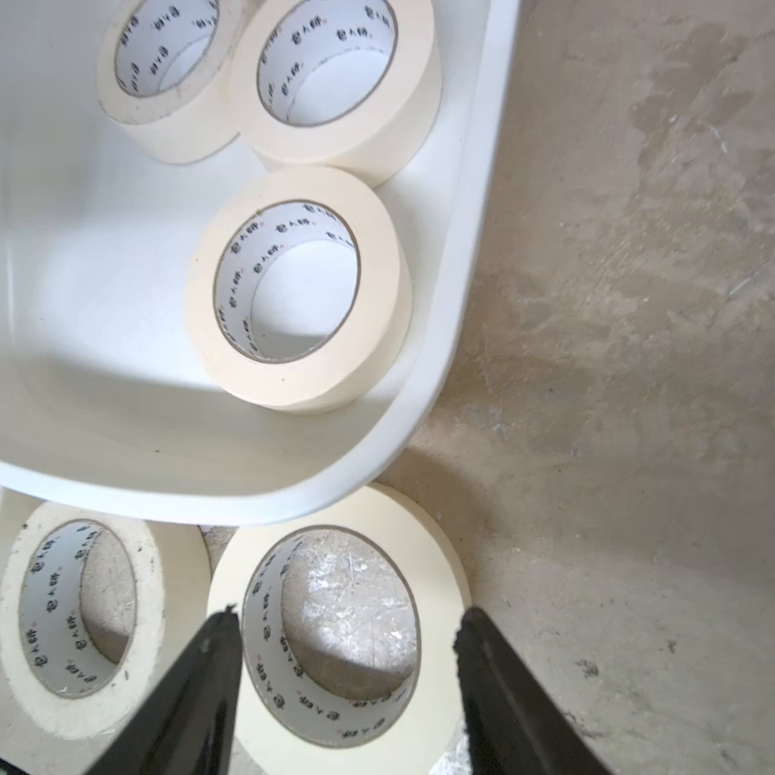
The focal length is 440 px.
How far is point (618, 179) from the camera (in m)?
0.21
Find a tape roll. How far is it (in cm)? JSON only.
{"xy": [313, 208], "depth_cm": 22.2}
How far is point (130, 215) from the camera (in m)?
0.31
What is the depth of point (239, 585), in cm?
19.8
